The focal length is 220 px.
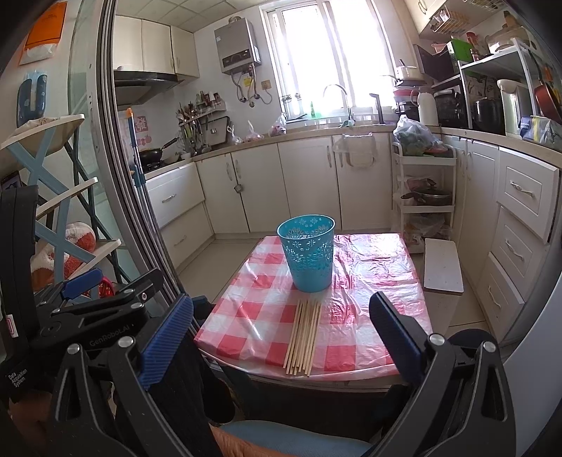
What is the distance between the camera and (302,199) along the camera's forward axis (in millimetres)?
1499

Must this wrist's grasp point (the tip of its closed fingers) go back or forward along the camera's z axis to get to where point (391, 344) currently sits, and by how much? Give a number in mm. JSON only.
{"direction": "back", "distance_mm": 43}

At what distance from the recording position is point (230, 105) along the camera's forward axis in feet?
5.83

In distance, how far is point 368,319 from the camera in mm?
396

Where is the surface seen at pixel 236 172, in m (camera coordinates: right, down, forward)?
(-0.330, -0.471, 1.539)

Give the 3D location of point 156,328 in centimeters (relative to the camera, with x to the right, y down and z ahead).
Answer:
(-5.6, 4.2, 7.9)

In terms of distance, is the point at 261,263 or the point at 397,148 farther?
the point at 397,148

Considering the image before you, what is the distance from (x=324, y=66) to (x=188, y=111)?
1.39 m

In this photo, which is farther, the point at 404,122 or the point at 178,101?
the point at 178,101

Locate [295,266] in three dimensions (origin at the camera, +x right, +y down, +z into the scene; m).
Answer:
(0.034, 0.071, 0.488)

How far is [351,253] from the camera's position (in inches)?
24.71

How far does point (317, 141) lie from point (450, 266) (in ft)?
3.44

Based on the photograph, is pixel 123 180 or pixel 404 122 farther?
pixel 404 122

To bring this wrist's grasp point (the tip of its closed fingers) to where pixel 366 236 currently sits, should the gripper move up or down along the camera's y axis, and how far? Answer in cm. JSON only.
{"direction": "up", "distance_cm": 3.5}

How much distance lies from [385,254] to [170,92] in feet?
8.18

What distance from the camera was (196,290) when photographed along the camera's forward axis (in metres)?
1.31

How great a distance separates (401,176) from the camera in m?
1.00

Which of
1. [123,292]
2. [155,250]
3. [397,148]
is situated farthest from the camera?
[397,148]

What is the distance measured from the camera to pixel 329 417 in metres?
0.52

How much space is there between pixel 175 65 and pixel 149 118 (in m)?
0.59

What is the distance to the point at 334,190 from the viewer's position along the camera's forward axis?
1.39 meters

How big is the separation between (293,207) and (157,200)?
0.95 m

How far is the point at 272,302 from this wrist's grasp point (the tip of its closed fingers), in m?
0.40

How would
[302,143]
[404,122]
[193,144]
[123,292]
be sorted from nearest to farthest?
[123,292], [404,122], [302,143], [193,144]

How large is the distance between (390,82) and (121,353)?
2.14 meters

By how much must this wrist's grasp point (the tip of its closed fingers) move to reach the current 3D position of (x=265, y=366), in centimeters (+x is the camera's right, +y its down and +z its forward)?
(-3.0, 20.5, 21.8)

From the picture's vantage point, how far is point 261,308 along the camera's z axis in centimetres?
49.3
